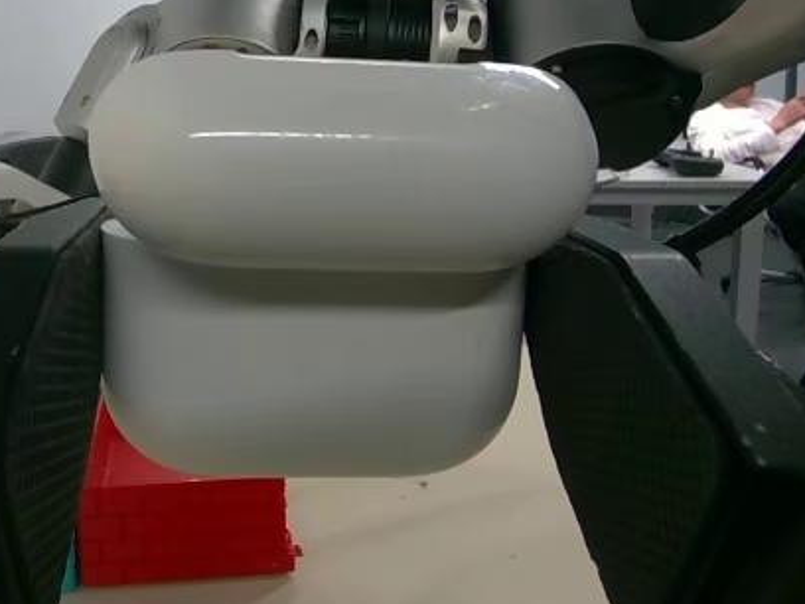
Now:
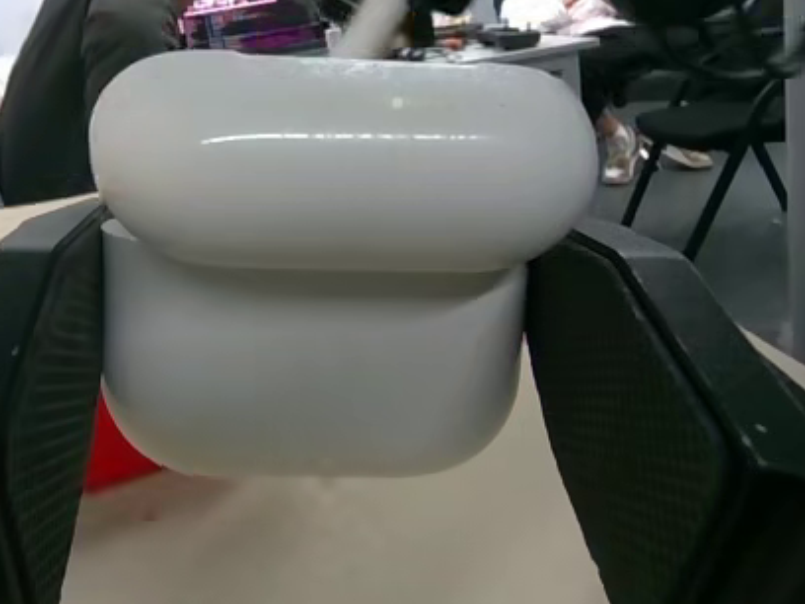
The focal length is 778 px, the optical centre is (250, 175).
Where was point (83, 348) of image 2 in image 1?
on the gripper
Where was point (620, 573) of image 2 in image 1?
on the gripper
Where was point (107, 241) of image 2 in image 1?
on the gripper
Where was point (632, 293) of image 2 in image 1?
on the gripper
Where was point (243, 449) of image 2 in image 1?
moved
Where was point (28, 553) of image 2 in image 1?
on the gripper
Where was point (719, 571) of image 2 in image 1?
on the gripper
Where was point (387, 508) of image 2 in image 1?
out of view
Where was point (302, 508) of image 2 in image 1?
out of view
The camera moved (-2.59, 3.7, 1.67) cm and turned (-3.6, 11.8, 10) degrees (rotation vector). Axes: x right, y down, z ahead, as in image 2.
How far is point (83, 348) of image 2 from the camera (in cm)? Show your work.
Same point in image 1: it moves with the camera, so can't triangulate
Depth ≈ 8.3 cm
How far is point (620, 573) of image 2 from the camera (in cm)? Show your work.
Same point in image 1: it moves with the camera, so can't triangulate
Depth ≈ 7.1 cm
